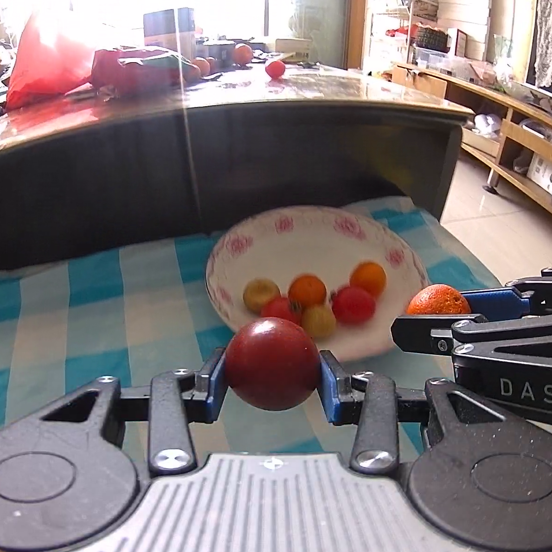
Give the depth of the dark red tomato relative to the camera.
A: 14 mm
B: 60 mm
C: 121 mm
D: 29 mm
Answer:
C
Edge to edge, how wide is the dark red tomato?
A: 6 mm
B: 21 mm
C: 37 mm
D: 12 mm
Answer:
C
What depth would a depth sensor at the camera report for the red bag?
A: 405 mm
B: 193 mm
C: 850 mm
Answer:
A
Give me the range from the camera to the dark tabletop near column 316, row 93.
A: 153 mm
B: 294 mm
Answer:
B
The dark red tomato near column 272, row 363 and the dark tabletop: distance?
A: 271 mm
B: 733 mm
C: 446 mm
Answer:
A
